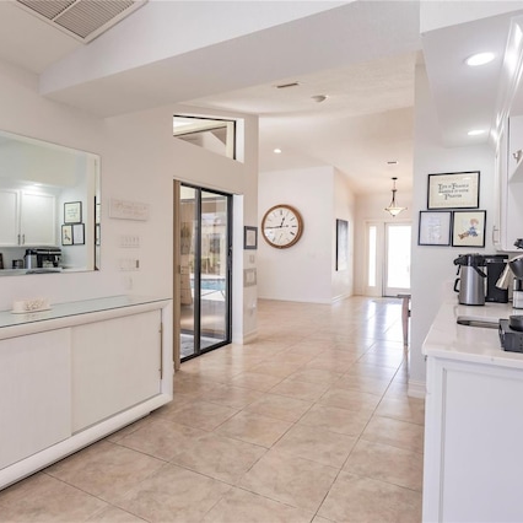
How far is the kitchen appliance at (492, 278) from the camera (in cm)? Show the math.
Edges: (496, 254), (496, 303)
Physical span ≈ 36.4 cm
Apparent span = 303 - 254 = 49 px
Focal length ≈ 410 px
Depth = focal length · physical span / apparent span = 410 · 36.4 / 49 = 304.6 cm
